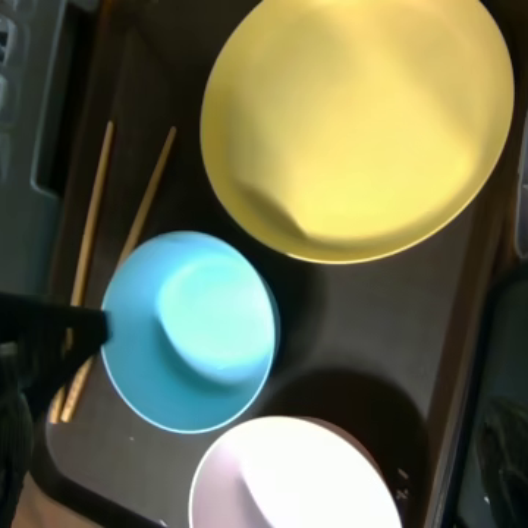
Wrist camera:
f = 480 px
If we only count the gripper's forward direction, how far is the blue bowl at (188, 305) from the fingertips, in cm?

21.9

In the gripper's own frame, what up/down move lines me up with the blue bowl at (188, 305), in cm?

down by 9.6

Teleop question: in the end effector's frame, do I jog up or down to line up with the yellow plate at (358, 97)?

up

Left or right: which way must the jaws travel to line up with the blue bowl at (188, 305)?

left

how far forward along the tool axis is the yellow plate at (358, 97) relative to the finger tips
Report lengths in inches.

9.6

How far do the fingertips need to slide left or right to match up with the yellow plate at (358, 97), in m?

right by 0.068

